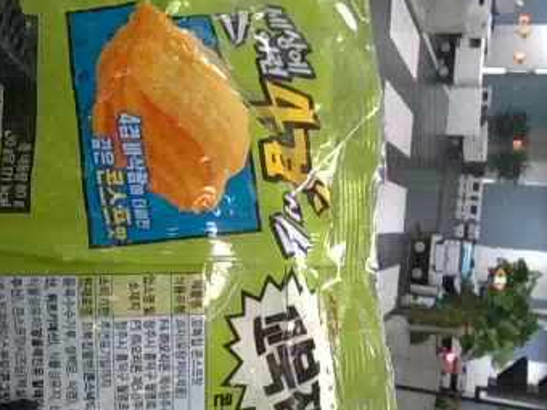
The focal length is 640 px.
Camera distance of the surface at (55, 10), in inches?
7
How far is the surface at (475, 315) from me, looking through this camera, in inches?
266
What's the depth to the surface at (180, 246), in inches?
7
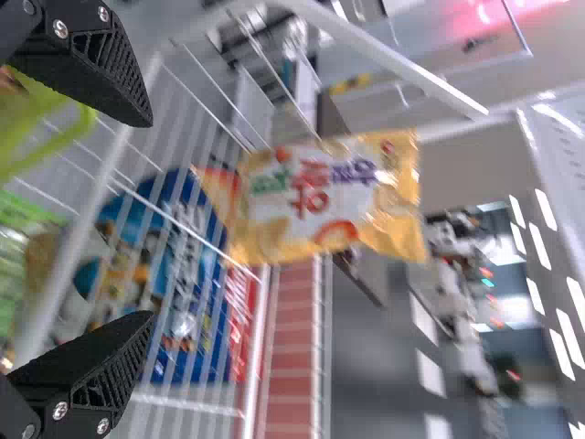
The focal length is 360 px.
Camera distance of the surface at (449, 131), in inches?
18
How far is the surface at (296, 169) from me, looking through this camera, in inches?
18
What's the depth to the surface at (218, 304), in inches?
17
